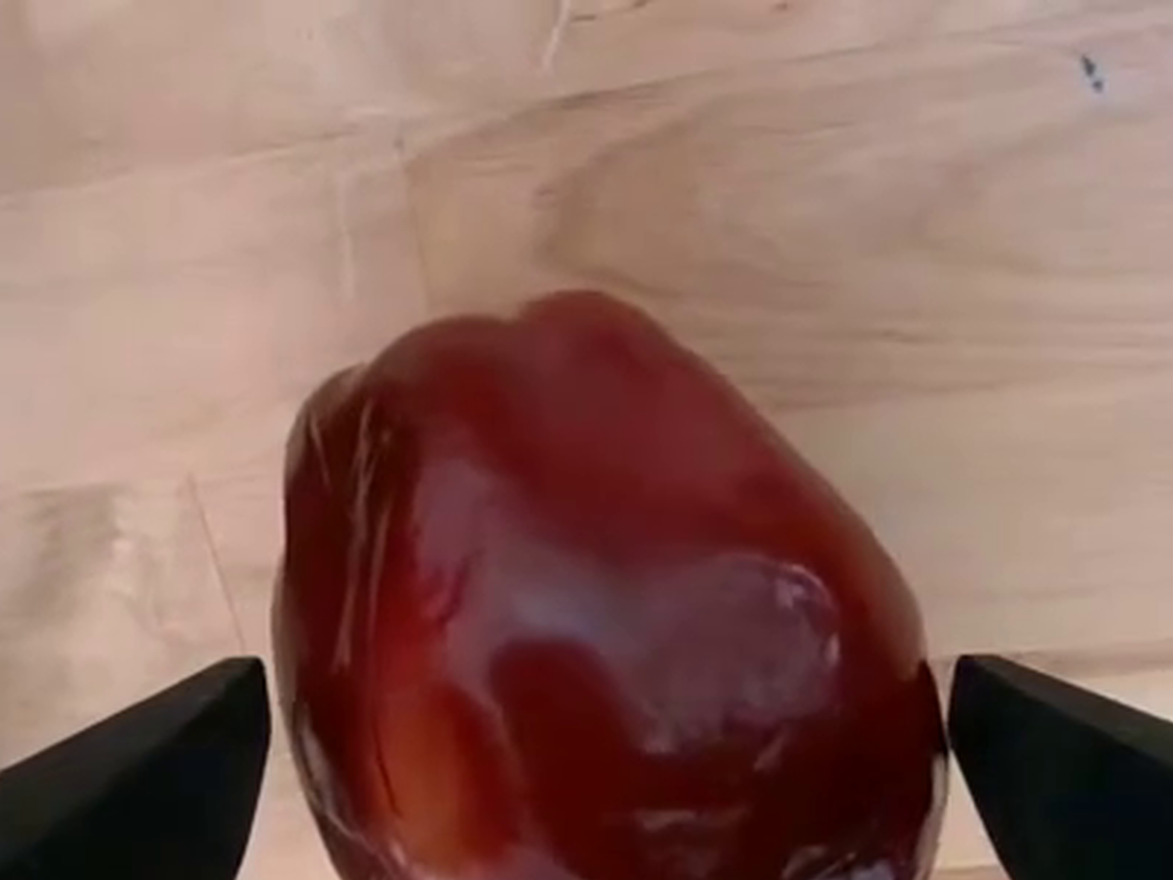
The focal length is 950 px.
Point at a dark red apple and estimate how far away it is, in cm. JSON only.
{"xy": [609, 673], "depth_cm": 8.3}
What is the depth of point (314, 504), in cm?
9.5
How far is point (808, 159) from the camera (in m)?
0.122
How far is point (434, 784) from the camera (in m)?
0.084
